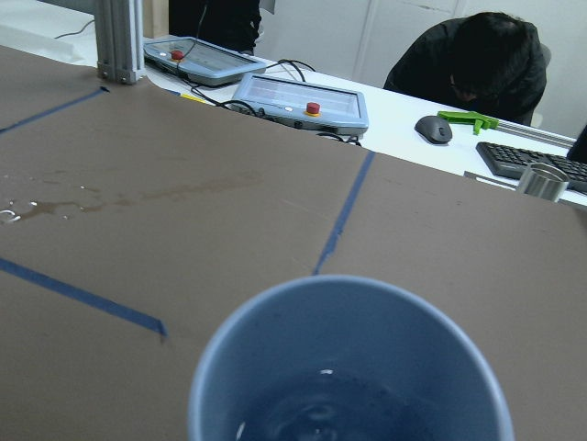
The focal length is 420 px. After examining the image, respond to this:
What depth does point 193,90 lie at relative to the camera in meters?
0.965

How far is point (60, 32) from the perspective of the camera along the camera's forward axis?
3.877 ft

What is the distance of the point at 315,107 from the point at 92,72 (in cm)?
41.2

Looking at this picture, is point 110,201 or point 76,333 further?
point 110,201

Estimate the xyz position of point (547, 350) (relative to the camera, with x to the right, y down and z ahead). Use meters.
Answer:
(0.206, 0.107, 0.345)

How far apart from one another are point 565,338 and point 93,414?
365mm

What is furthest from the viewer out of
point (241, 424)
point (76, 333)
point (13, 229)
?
point (13, 229)

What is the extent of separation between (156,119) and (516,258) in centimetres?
47.5

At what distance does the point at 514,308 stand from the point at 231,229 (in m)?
0.268

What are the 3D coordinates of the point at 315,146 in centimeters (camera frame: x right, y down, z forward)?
(3.0, -10.1, 59.2)

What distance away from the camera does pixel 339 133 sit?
885 millimetres

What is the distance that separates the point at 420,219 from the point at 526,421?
0.238 meters

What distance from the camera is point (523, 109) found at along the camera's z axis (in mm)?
1296

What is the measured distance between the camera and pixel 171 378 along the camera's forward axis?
27.0 cm

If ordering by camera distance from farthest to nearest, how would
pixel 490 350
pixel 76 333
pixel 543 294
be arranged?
1. pixel 543 294
2. pixel 490 350
3. pixel 76 333

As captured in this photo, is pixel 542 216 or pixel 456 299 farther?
pixel 542 216

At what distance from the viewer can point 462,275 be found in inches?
16.05

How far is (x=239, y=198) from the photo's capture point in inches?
17.84

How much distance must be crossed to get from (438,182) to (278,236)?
10.48 inches

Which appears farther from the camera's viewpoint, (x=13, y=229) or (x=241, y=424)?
(x=13, y=229)

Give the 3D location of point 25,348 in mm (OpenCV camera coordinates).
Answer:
(-171, 82, 269)

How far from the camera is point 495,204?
1.767 feet

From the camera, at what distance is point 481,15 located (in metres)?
1.164
